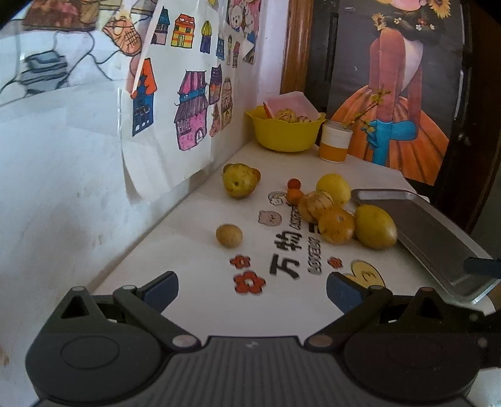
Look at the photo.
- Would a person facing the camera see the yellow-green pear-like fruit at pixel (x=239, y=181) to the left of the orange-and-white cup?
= no
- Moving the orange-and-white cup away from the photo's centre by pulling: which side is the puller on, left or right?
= right
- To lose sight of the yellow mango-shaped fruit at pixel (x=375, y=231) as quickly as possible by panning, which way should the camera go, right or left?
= left
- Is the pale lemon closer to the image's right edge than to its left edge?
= yes
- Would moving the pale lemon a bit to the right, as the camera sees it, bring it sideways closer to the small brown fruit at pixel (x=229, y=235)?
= no
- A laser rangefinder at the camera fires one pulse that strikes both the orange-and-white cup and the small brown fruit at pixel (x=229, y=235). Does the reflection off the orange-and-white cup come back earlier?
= no
